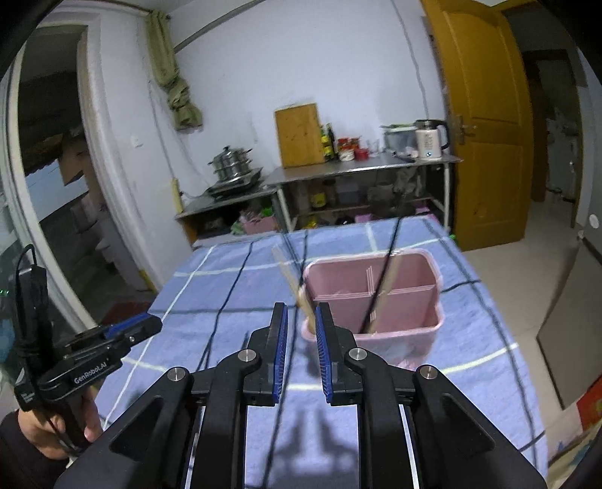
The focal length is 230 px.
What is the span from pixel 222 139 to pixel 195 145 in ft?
0.787

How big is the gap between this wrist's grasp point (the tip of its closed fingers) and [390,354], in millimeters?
153

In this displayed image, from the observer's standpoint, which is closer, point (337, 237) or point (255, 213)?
point (337, 237)

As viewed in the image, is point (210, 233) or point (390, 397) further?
point (210, 233)

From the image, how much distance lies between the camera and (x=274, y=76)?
1284 mm

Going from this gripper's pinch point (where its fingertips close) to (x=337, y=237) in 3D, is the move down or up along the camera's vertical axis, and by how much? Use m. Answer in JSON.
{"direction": "up", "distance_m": 0.077}

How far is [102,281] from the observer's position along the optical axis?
7.681 ft

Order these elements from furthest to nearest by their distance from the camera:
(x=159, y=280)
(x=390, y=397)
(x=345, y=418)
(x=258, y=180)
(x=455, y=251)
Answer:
(x=258, y=180), (x=159, y=280), (x=455, y=251), (x=345, y=418), (x=390, y=397)

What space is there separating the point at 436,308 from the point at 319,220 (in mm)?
1537

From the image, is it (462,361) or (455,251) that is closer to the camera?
(462,361)

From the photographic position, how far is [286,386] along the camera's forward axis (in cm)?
28.5

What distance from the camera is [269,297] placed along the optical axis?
1.498 ft

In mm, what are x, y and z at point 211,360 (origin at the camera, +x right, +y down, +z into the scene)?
(-150, 184, 347)

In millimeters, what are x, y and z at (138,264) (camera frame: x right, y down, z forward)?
(-1065, 75, 1273)

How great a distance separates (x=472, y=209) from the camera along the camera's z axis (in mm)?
1234

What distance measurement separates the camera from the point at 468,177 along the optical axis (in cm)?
112.7

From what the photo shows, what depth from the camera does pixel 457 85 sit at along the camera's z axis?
846mm

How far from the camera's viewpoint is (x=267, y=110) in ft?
4.674

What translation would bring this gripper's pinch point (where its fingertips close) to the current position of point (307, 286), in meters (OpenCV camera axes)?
(0.008, 0.000, 0.130)

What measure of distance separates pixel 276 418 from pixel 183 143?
182.7 centimetres

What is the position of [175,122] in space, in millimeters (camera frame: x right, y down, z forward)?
(-930, -986, 1361)

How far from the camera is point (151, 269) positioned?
49.31 inches

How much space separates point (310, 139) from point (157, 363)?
1.514m

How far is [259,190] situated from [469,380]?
1.311m

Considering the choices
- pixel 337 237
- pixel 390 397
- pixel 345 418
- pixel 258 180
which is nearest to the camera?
pixel 390 397

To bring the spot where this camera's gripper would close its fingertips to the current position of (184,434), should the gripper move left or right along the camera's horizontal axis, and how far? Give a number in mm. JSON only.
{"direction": "left", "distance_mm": 35}

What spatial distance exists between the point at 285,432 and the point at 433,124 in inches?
55.07
